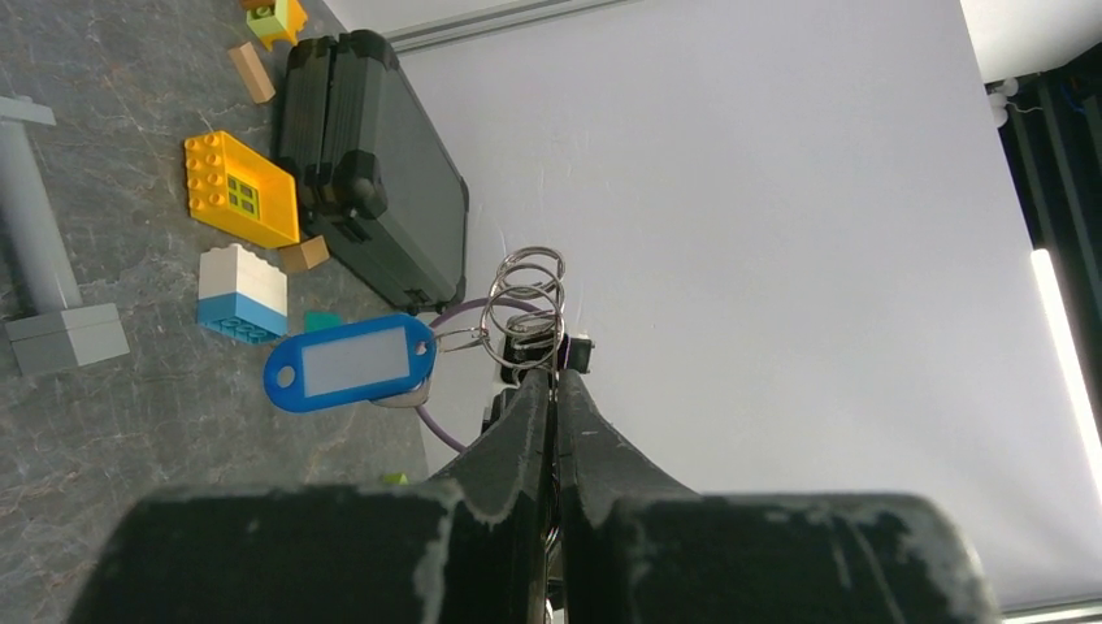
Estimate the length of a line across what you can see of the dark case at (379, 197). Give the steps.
Actual size ≈ 36.0 cm
Edge pixels: (297, 45), (440, 309)
Size in the image = √((440 − 297)² + (309 − 45)²) = 300 px
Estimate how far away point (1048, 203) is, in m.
2.055
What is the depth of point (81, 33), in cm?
35.6
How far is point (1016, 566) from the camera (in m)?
0.778
